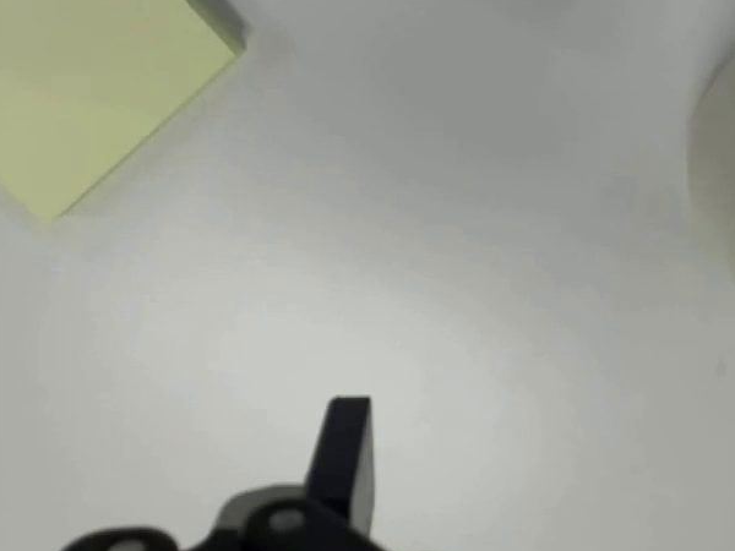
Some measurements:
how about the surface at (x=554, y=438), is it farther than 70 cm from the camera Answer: No
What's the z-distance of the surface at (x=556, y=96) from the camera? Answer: 24.2 cm
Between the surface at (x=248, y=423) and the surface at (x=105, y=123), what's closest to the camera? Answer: The surface at (x=105, y=123)
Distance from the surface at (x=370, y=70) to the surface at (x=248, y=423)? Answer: 12.5 cm
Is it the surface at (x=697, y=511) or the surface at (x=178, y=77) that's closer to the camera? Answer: The surface at (x=178, y=77)
